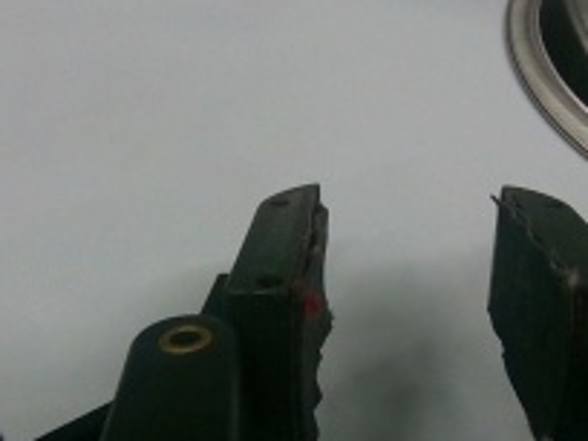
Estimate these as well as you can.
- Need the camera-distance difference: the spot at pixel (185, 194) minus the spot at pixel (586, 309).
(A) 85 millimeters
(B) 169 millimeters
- A
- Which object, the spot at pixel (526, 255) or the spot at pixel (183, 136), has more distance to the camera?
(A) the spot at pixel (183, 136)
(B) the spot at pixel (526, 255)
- A
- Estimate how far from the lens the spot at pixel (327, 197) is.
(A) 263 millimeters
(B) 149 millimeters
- B
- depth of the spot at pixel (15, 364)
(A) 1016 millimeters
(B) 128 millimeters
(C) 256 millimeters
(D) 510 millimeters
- B
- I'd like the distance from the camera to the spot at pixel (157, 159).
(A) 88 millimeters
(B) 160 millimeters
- B
